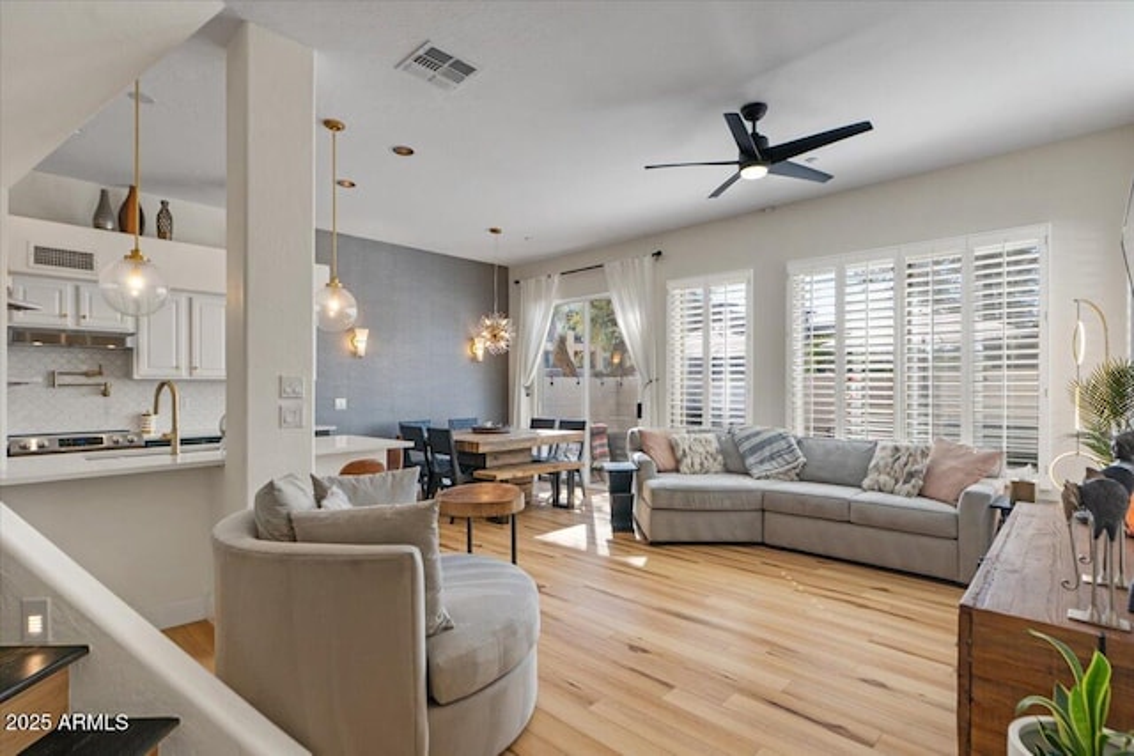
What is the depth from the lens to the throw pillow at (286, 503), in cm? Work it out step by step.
Opposite edges: (285, 473), (285, 541)
Physical span parallel to the image plane ≈ 22.9 cm
Apparent span = 541 - 473 = 68 px
Focal length ≈ 550 px
Distance = focal length × physical span / apparent span = 550 × 22.9 / 68 = 185.2 cm
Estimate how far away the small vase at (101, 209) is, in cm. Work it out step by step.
Opposite edges: (102, 188), (104, 230)
Physical span parallel to the image plane ≈ 33.9 cm
Apparent span = √((104 - 102)² + (230 - 188)²) = 42 px
Distance = focal length × physical span / apparent span = 550 × 33.9 / 42 = 443.9 cm
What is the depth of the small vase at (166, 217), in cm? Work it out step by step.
Opposite edges: (165, 199), (164, 240)
Physical span parallel to the image plane ≈ 34.6 cm
Apparent span = √((165 - 164)² + (240 - 199)²) = 41 px
Distance = focal length × physical span / apparent span = 550 × 34.6 / 41 = 464.1 cm
